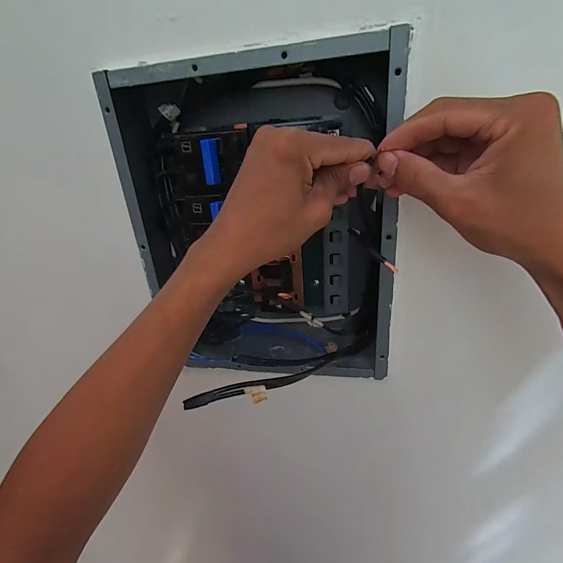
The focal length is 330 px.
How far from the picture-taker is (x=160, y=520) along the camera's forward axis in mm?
994

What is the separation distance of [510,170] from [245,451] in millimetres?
1199

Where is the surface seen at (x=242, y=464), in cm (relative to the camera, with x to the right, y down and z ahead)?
(-13.4, 63.6, 113.2)

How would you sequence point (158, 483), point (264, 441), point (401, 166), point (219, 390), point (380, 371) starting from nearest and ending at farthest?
point (401, 166)
point (219, 390)
point (380, 371)
point (158, 483)
point (264, 441)

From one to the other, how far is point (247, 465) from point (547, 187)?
3.983 ft

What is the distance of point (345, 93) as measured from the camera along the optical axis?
0.32 m

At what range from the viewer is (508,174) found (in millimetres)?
174

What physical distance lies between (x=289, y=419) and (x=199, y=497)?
382mm

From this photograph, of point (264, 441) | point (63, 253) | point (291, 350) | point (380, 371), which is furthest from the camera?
point (264, 441)

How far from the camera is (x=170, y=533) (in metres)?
0.99

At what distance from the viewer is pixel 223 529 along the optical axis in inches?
43.79

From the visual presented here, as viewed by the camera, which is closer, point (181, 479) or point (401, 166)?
point (401, 166)

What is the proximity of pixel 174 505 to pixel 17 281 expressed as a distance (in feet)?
2.90

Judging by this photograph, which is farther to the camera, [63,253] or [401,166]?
[63,253]

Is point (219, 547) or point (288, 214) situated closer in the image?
point (288, 214)

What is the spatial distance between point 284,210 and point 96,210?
1.640 feet

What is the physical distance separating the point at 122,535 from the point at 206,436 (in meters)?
0.33

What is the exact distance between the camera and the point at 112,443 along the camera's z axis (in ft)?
0.71

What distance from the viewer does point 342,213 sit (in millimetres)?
344

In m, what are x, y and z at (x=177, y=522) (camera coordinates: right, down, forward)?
(-0.321, 0.747, 1.011)

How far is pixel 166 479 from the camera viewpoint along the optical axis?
1.03m

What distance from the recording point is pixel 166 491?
3.362ft

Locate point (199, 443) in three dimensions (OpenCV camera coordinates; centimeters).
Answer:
(-27.5, 54.6, 110.2)
